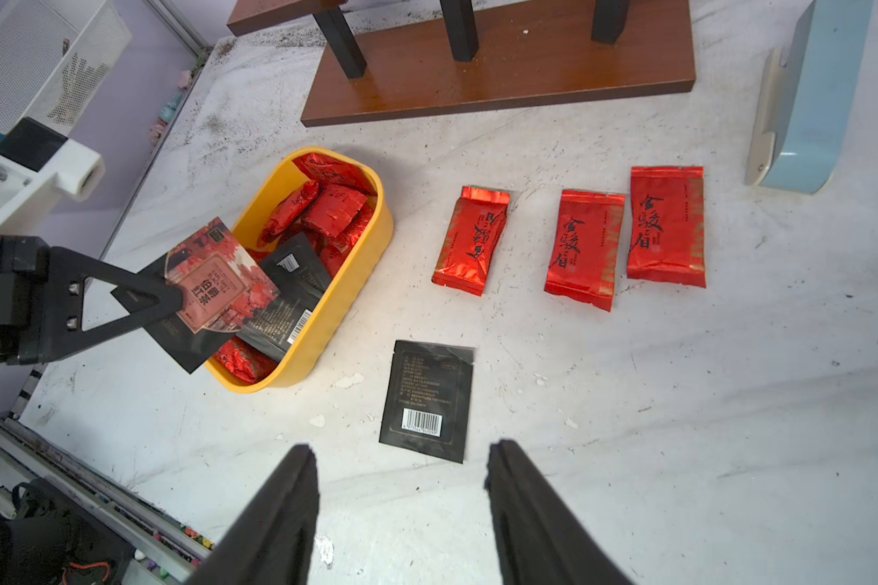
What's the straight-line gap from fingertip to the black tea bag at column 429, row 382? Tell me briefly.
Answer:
0.249 m in a straight line.
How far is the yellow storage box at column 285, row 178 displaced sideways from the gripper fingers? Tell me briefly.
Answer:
Roughly 0.140 m to the left.
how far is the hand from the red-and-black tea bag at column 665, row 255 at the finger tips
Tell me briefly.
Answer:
Close to 0.308 m.
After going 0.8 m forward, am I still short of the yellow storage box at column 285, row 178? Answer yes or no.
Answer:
no
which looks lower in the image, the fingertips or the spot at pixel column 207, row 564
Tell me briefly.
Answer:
The spot at pixel column 207, row 564 is lower in the image.
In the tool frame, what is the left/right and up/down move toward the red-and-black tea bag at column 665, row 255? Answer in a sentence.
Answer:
You'd move 0.220 m to the right and 0.047 m down.
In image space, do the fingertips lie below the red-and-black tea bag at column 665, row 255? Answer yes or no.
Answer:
Yes.
